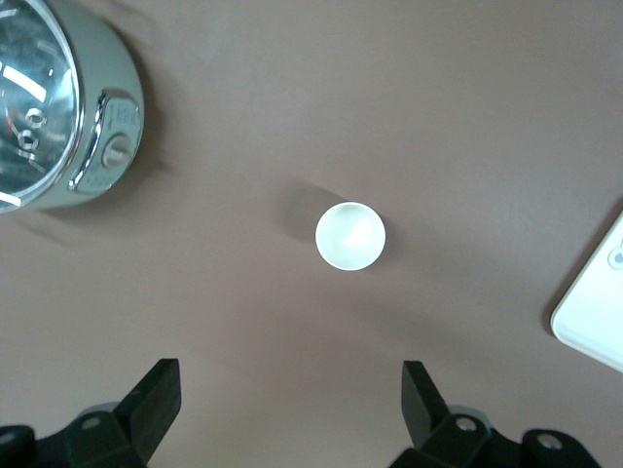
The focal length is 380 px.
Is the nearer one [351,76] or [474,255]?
[351,76]

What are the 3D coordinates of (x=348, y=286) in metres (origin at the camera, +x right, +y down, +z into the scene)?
(0.047, 0.066, 0.520)

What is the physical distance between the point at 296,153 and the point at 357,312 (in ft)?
0.760

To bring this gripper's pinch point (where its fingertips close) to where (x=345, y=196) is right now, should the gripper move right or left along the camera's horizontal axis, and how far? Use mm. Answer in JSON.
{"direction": "right", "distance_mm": 50}

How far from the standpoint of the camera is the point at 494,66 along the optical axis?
0.454 metres

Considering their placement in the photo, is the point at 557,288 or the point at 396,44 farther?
the point at 557,288

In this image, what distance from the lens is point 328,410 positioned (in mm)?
561

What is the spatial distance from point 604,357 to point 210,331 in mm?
549

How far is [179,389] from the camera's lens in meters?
0.153

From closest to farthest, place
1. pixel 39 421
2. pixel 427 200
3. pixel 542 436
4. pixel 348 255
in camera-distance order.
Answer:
pixel 542 436 < pixel 348 255 < pixel 427 200 < pixel 39 421

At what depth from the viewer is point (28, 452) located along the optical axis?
9.7cm

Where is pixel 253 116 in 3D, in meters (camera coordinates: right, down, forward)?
(-0.078, -0.154, 0.479)

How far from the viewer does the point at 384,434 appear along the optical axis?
56.5 centimetres

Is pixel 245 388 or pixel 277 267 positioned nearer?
pixel 277 267

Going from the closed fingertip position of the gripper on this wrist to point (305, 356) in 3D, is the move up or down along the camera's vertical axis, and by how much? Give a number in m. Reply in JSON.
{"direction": "down", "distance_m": 0.108}

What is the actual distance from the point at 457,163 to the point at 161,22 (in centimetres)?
40.8

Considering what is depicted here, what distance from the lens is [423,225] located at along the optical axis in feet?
1.633

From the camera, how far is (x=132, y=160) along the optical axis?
19.55 inches

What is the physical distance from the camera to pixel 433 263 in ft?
1.665

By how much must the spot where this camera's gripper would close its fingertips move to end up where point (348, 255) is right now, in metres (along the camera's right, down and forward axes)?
(0.050, -0.041, 0.281)

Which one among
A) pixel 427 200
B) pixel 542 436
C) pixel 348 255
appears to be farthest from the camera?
pixel 427 200

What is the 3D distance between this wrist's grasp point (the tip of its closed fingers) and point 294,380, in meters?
0.416

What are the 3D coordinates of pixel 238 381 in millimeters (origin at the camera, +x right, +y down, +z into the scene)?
(-114, 212, 557)

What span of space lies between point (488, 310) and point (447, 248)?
0.108 meters

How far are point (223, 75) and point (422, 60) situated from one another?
247 mm

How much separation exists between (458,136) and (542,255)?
0.644 feet

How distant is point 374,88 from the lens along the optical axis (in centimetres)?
46.6
